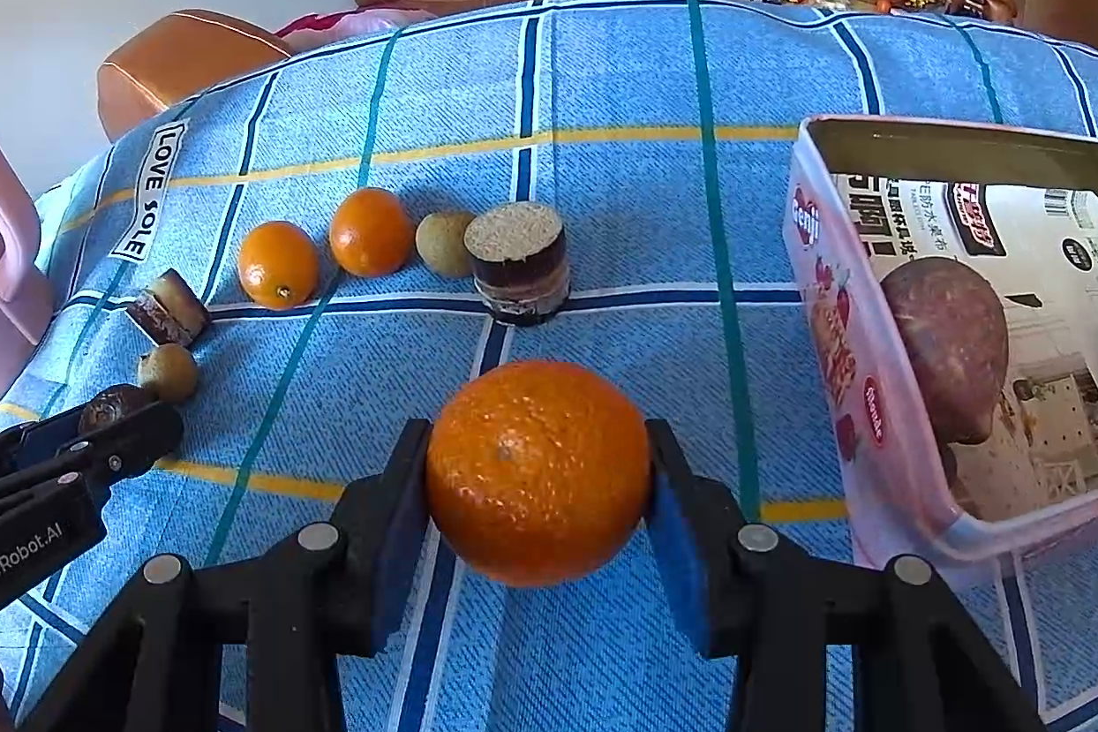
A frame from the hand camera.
Question: Sweeping your gaze down the frame from its upper edge, which would you notice first, the upright layered cylinder at x=522, y=263 or the large orange at x=540, y=471?
a. the upright layered cylinder
b. the large orange
Answer: a. the upright layered cylinder

Question: Which fits the blank to make this true, farther from or closer to: 'the large orange at x=540, y=471 is ___ the camera than the small greenish fruit at x=445, y=243'?
a. farther from
b. closer to
Answer: b. closer to

